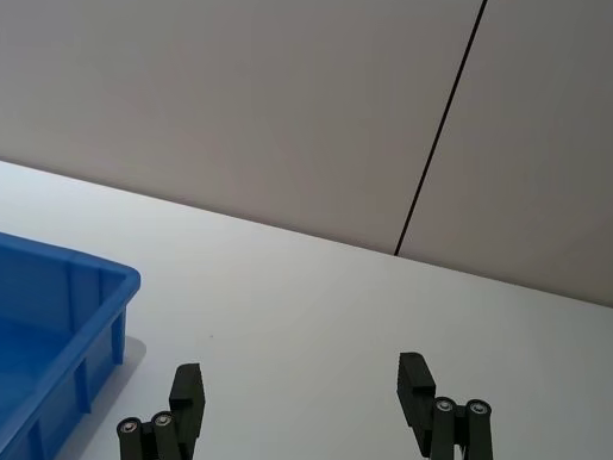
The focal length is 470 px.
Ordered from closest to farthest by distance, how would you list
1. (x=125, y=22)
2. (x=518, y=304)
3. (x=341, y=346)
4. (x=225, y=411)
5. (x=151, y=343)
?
(x=225, y=411)
(x=151, y=343)
(x=341, y=346)
(x=125, y=22)
(x=518, y=304)

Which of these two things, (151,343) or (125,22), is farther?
(125,22)

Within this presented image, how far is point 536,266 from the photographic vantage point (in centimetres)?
57.6

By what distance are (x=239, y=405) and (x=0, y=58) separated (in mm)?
487

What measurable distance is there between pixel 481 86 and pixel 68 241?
0.448 m

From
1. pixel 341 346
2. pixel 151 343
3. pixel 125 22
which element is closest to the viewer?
pixel 151 343

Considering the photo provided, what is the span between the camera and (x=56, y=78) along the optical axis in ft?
1.753

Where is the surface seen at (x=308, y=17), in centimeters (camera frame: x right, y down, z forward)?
(0.2, -21.4, 48.0)

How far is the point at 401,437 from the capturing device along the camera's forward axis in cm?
33.7

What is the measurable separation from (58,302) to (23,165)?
33.9 cm

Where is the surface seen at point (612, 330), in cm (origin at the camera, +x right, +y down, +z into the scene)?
(34.6, 11.4, 53.6)

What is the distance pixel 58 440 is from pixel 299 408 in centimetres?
16.1

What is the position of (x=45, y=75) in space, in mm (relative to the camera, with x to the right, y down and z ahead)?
(-301, -179, 535)

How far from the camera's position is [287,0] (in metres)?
0.475

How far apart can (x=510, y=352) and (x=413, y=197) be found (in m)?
0.198

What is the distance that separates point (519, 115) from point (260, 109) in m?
0.275

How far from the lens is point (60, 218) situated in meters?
0.493

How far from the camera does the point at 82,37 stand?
0.512 metres

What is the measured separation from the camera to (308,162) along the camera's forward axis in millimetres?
549

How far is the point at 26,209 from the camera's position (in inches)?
19.47

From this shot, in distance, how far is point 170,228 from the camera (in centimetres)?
52.7

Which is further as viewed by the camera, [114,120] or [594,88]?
[114,120]

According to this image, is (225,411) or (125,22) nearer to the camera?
(225,411)
